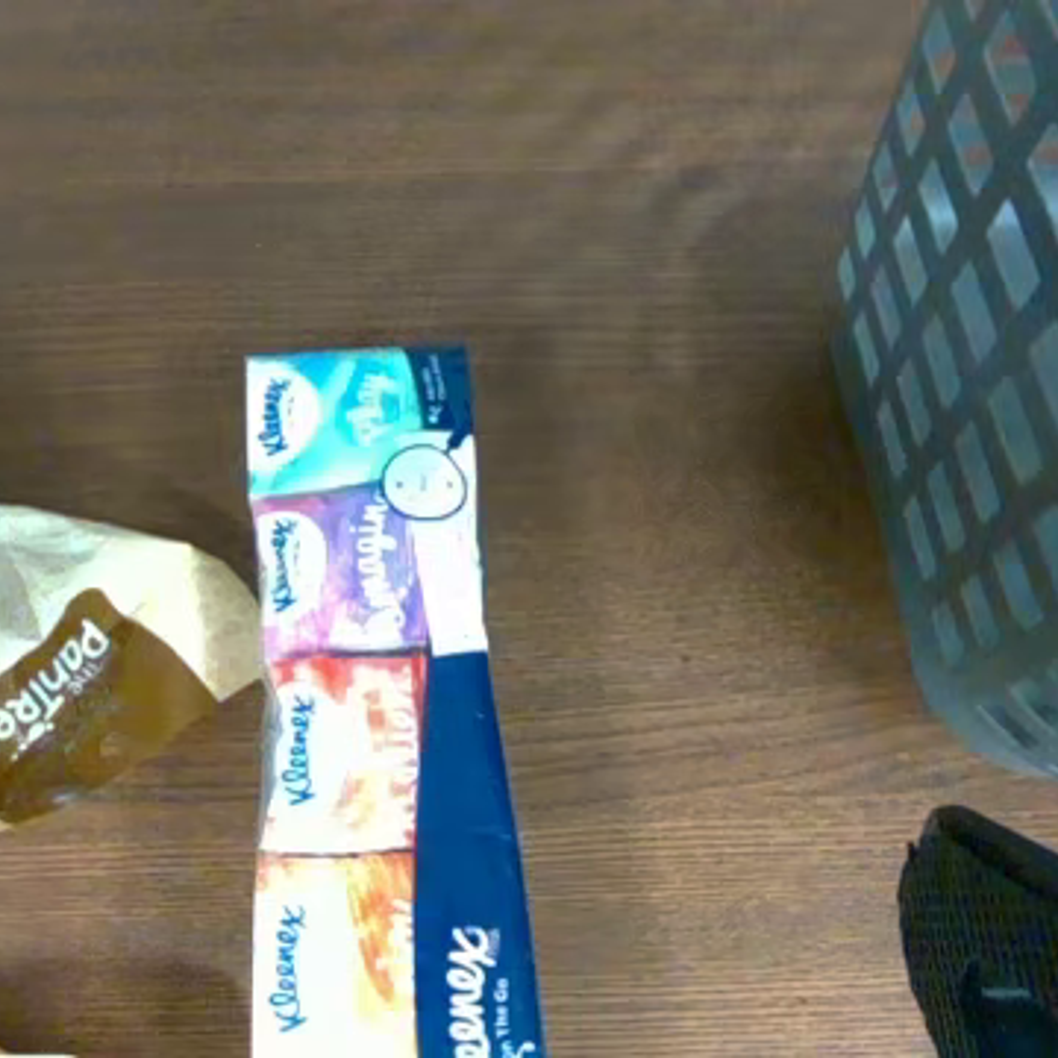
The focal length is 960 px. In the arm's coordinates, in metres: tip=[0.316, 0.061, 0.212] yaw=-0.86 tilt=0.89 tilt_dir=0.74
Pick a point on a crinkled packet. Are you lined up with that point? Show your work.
Crinkled packet: pixel (33, 636)
Going straight down, the gripper lands at: (457, 931)
Offset right in the image ≈ -0.130 m
Offset up in the image ≈ 0.082 m
Image right, in the arm's axes = (cos(yaw), sin(yaw)) = (cos(-0.86), sin(-0.86)) = (0.652, -0.758)
Image up, in the arm's axes = (-sin(yaw), cos(yaw)) = (0.758, 0.652)
Move = offset right × image right + offset up × image up = -0.130 × (0.652, -0.758) + 0.082 × (0.758, 0.652) = (-0.023, 0.152) m
Target = tip + move = (0.316, 0.061) + (-0.023, 0.152) = (0.293, 0.213) m
Length of the move = √((-0.023)² + 0.152²) = 0.154 m
Lined up (within 0.02 m)? 0.154 ≥ 0.02, so no
